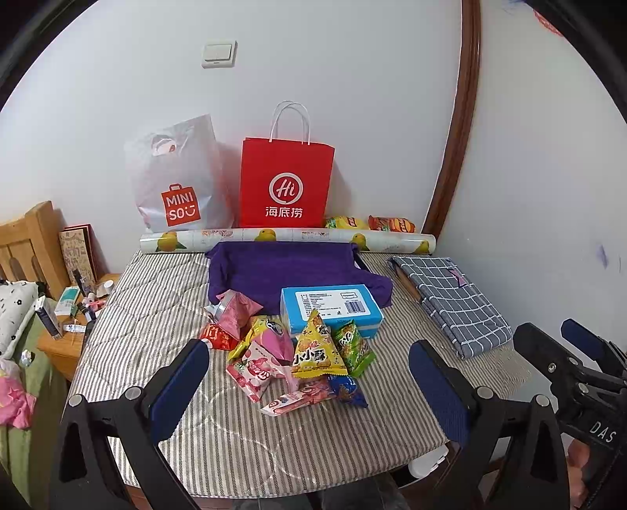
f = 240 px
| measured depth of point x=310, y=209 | 24.5 in |
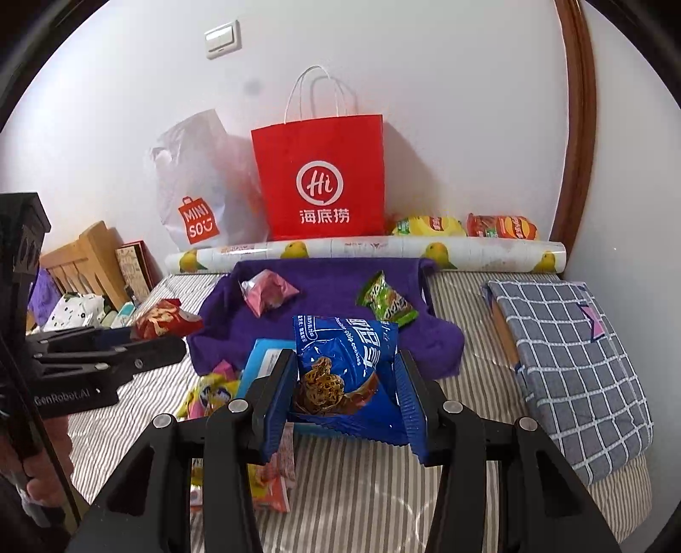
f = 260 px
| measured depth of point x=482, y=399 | 10.1 in |
